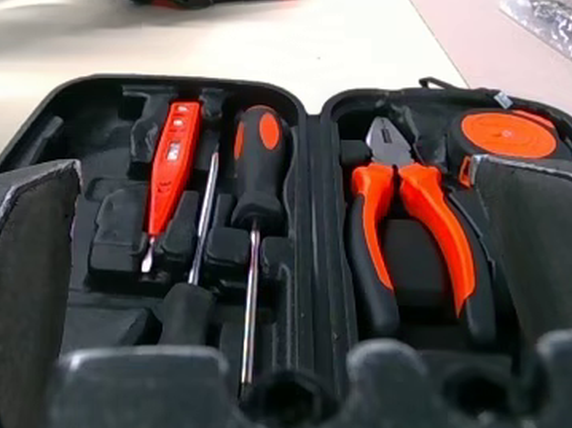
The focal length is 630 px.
how far the surface at column 547, row 19 from the surface at column 410, row 91
=> 22.7cm
Which is the far one, the surface at column 547, row 19 or the surface at column 185, row 99?
=> The surface at column 547, row 19
depth check: the surface at column 566, row 229 vs the surface at column 281, row 344, which is farther
=> The surface at column 281, row 344
The surface at column 360, row 244 — depth?
=> 26.1cm
Find the real distance, not the image one, between the surface at column 360, row 244 and the surface at column 276, row 64.
=> 22.3cm
